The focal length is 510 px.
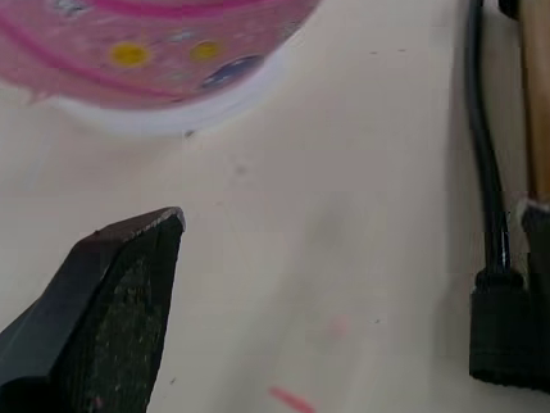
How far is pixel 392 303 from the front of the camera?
159 millimetres

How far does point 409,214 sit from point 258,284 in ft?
0.19

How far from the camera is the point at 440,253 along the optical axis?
0.17m

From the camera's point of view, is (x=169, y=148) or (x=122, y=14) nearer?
(x=122, y=14)

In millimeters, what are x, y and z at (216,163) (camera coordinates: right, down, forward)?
(-22, -16, 192)

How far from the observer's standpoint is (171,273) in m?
0.10

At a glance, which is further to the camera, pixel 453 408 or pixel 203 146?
pixel 203 146

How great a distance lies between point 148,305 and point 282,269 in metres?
0.09

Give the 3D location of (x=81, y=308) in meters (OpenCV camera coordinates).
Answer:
(-0.024, 0.012, 0.065)

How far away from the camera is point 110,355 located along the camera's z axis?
69 millimetres

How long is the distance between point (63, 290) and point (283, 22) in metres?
0.12

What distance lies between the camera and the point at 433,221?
17.3 cm

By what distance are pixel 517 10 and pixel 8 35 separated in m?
0.20

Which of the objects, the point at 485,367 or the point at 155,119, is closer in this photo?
the point at 485,367

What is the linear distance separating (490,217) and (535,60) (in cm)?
7.1

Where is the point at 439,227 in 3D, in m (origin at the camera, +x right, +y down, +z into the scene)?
(0.056, 0.007, 0.171)

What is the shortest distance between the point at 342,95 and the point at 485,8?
0.297 ft

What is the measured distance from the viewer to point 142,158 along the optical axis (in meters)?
0.19

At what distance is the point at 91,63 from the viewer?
14.5 cm

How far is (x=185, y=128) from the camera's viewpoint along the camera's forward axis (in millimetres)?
201

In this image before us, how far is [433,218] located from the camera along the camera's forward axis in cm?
17.3
